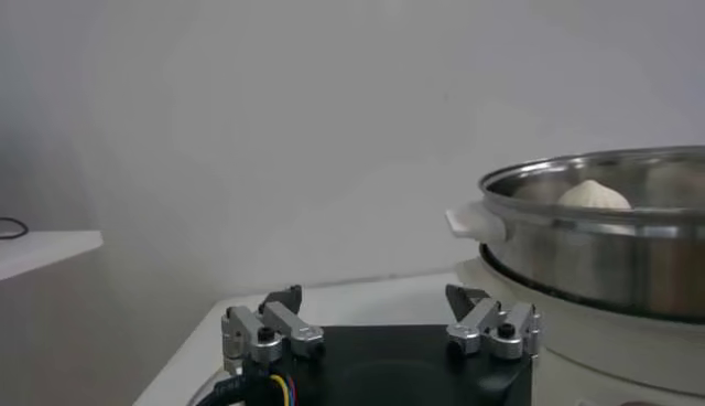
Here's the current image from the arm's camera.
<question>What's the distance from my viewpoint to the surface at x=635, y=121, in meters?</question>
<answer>About 0.64 m.</answer>
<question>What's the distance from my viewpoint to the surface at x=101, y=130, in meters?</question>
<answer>About 0.66 m.</answer>
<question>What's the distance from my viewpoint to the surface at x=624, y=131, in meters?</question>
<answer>About 0.65 m.</answer>
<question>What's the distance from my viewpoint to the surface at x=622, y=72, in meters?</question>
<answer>About 0.62 m.</answer>
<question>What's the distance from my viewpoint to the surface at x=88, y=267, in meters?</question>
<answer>About 0.72 m.</answer>
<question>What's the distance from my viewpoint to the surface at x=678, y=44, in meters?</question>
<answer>About 0.61 m.</answer>
